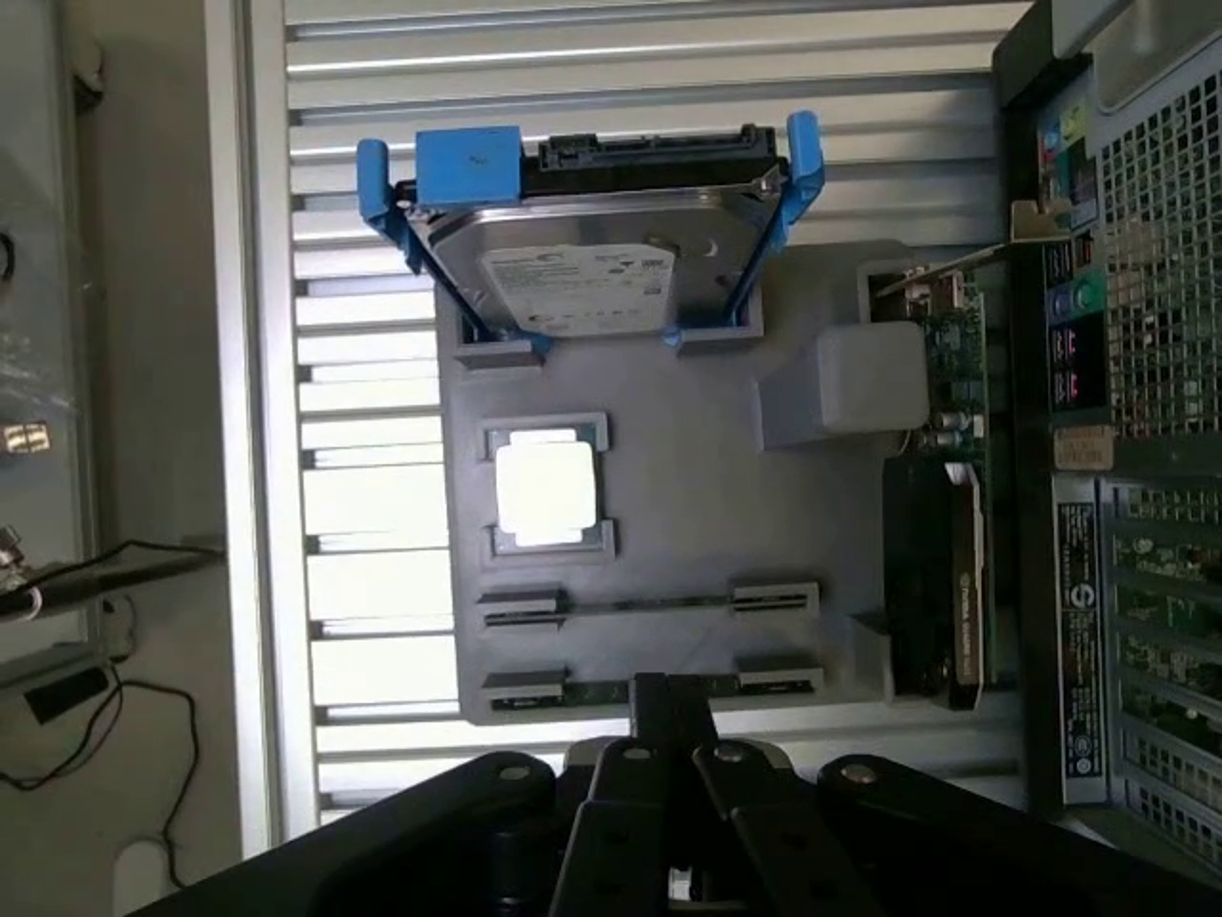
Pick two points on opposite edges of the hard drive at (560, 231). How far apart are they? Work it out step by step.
Actual size ≈ 11.1 cm
Opposite edges: (392, 239), (793, 220)
Size in pixels = sqrt((793 - 392)^2 + (239 - 220)^2) = 401 px
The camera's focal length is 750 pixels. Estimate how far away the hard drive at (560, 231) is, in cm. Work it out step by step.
Depth = focal length * actual size / size in pixels = 750 * 11.1 / 401 = 20.8 cm
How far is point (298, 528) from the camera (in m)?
0.350
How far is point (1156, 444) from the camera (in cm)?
25.9
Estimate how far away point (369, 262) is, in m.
0.352
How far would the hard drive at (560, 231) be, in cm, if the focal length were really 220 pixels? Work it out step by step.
Depth = focal length * actual size / size in pixels = 220 * 11.1 / 401 = 6.1 cm
